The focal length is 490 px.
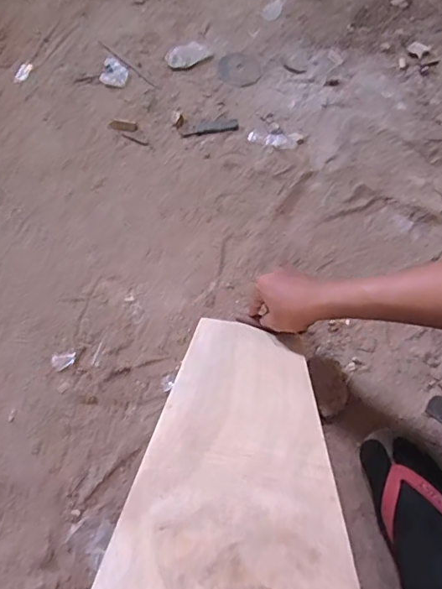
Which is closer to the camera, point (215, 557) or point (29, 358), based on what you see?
point (215, 557)

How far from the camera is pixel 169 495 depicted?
30.6cm

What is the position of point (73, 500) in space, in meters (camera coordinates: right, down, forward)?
(-0.182, 0.255, 0.601)

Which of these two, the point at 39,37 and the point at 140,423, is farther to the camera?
the point at 39,37

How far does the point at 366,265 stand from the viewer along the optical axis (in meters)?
0.721

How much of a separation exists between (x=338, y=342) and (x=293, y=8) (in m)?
0.742

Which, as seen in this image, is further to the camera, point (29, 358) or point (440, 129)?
point (440, 129)

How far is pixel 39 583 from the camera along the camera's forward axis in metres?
0.559

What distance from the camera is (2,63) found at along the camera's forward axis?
0.917m

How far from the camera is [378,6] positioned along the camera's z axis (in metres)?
1.033

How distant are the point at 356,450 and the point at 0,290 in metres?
0.544

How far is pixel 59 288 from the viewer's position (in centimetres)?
71.1

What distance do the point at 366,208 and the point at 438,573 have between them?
530 millimetres

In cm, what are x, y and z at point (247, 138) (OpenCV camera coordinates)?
(4.6, -27.2, 84.9)

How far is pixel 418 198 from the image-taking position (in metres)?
0.794

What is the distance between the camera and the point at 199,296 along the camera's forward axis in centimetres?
71.7

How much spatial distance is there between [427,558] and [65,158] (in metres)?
0.778

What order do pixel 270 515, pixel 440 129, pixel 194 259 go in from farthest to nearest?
pixel 440 129 > pixel 194 259 > pixel 270 515

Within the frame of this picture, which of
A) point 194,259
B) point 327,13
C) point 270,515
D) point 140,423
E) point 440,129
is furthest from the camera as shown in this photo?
point 327,13

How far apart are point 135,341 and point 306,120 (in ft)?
1.641

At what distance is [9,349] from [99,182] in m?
0.306

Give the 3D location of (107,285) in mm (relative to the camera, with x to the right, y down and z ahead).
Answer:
(-167, -13, 718)

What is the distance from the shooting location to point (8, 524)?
0.587m
